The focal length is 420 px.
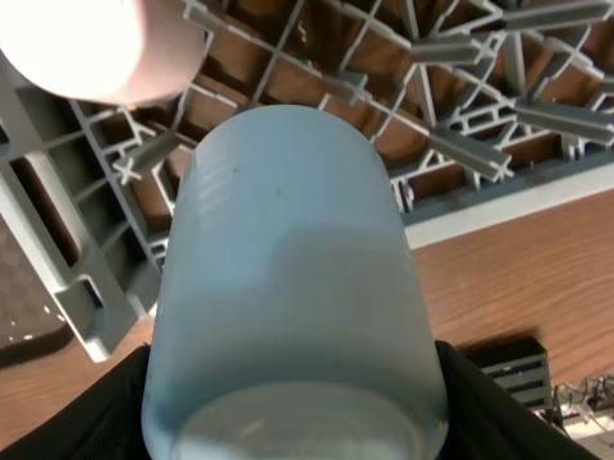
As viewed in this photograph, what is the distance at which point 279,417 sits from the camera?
0.071 metres

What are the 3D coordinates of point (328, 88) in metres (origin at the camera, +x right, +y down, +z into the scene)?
(0.012, -0.085, 0.250)

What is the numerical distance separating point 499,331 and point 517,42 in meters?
0.218

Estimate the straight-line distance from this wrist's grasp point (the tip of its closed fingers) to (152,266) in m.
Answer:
0.209

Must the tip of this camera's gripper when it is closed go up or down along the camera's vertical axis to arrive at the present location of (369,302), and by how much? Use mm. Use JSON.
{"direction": "up", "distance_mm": 21}

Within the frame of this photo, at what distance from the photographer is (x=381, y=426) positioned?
0.072m

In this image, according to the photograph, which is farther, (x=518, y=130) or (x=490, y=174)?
(x=518, y=130)

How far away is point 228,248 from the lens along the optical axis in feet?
0.272

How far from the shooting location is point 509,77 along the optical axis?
0.252 meters

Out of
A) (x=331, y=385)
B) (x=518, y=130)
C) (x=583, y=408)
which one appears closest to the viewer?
(x=331, y=385)

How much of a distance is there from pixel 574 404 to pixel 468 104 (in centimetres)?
167.3

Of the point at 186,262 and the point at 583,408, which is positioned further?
the point at 583,408

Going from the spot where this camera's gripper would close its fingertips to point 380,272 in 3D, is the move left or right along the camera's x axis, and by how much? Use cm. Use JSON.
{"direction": "right", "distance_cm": 2.0}

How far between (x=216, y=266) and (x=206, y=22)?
13.9 cm

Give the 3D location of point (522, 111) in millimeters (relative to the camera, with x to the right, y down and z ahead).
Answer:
(128, -71, 253)

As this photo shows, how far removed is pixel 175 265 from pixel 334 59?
20.6 centimetres

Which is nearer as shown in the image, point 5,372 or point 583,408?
point 5,372

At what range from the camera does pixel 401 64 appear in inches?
10.21

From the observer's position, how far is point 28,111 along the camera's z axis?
7.91 inches

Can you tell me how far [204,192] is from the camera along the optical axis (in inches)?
3.88

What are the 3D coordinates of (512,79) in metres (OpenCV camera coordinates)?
(0.122, -0.090, 0.253)

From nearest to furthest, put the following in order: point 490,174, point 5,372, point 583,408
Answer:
point 490,174, point 5,372, point 583,408

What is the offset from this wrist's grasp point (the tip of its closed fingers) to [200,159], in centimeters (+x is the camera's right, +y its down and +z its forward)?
(-2.3, -5.3, 1.6)

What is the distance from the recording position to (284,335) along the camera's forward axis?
0.230ft

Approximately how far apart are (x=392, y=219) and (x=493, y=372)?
29.0 cm

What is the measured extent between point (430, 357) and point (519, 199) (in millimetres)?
220

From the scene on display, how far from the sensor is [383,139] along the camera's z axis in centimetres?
27.5
